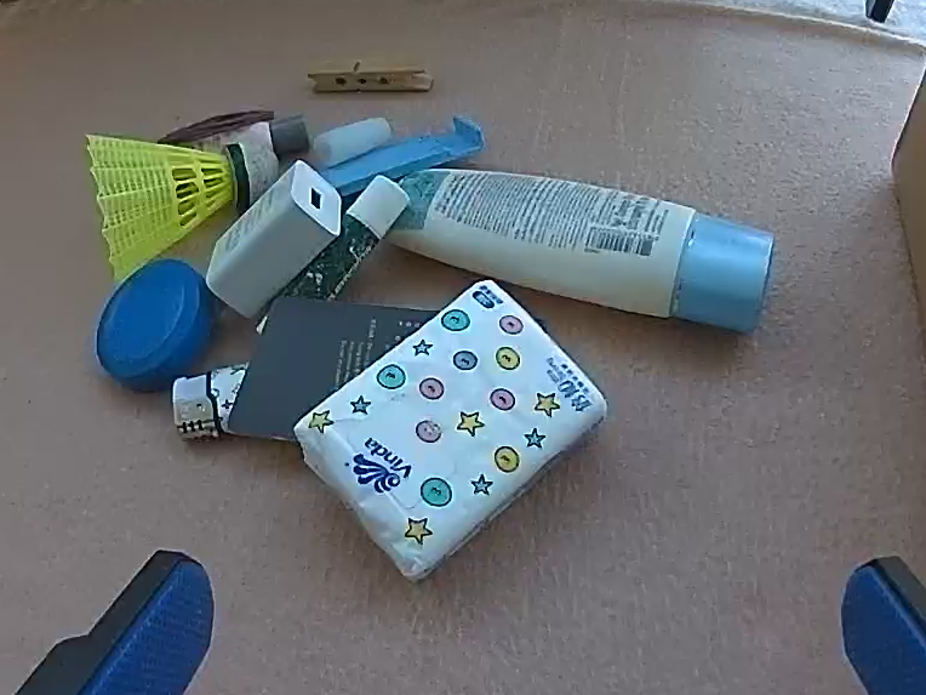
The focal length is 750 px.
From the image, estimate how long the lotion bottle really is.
~12.1 cm
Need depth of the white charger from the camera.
~22.8 cm
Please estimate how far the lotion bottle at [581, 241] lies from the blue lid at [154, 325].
~14.1 cm
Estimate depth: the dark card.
~21.8 cm
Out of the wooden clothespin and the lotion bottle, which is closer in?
the lotion bottle
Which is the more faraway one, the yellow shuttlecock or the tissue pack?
the yellow shuttlecock
